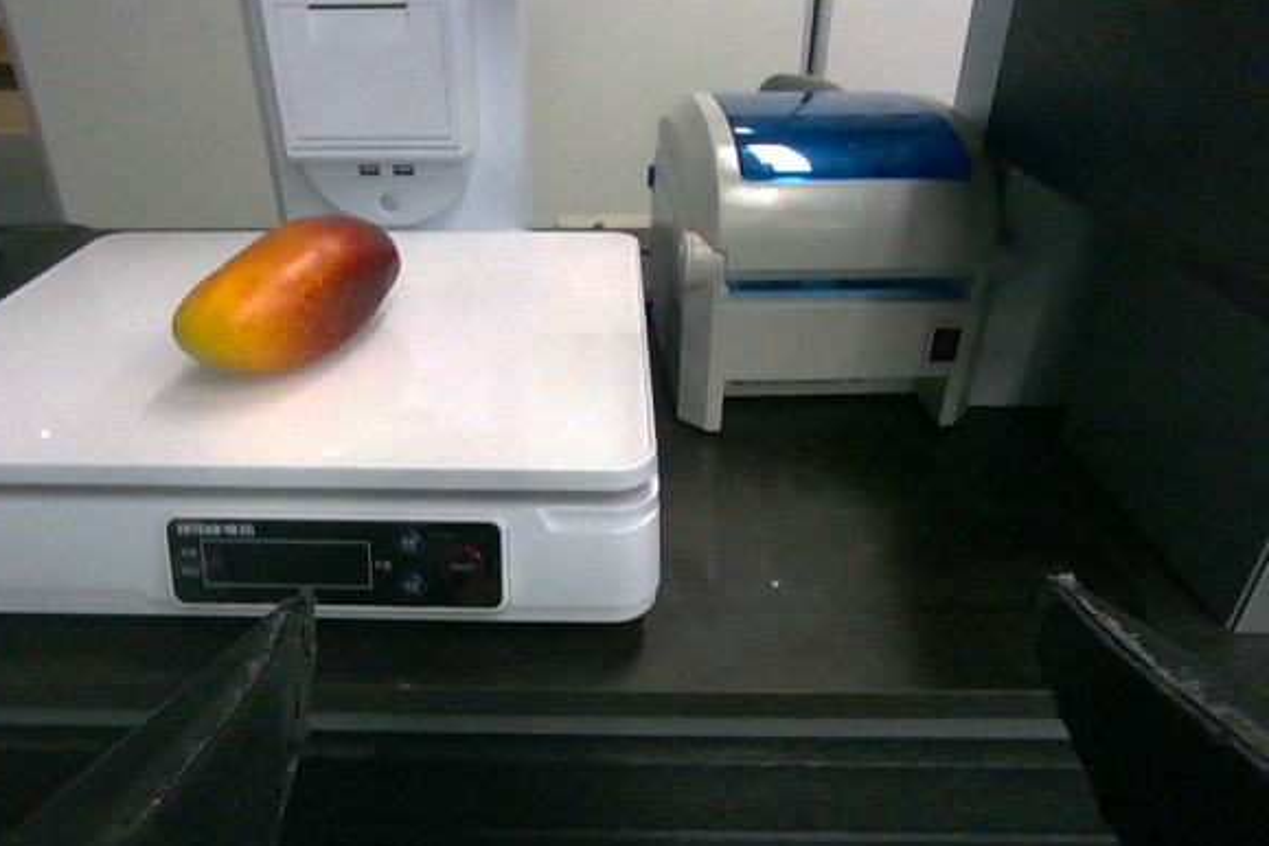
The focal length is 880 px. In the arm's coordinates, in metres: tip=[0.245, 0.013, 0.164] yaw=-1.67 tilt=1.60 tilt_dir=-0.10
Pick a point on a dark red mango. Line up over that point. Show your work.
Dark red mango: at (288, 296)
Spot straight below the gripper: below the picture
Offset right in the picture ~ -0.140 m
Offset up in the picture ~ 0.276 m
Picture right, in the arm's axes = (cos(yaw), sin(yaw)) = (cos(-1.67), sin(-1.67)) = (-0.099, -0.995)
Picture up, in the arm's axes = (-sin(yaw), cos(yaw)) = (0.995, -0.099)
Move = offset right * picture right + offset up * picture up = -0.140 * (-0.099, -0.995) + 0.276 * (0.995, -0.099) = (0.288, 0.112) m
Goal = tip + move = (0.245, 0.013) + (0.288, 0.112) = (0.533, 0.125) m
Distance to move = sqrt(0.288**2 + 0.112**2) = 0.309 m
Lined up to begin with (within 0.02 m)? 0.309 >= 0.02, so no
